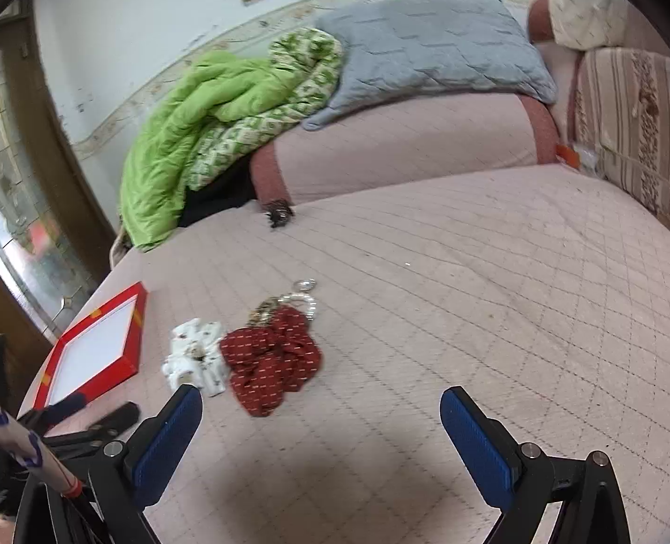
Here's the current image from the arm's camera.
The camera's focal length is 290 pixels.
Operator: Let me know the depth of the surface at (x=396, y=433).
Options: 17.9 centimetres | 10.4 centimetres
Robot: 17.9 centimetres
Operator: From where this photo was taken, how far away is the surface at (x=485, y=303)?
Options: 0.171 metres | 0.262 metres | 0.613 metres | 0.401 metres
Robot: 0.262 metres
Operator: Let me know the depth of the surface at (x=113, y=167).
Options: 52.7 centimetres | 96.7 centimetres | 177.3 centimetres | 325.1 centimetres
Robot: 96.7 centimetres
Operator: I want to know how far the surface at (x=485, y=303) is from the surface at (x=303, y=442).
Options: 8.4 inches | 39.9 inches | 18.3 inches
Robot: 8.4 inches
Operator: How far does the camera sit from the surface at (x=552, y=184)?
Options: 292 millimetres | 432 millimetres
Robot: 432 millimetres
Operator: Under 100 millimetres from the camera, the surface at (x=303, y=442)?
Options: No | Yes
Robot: No
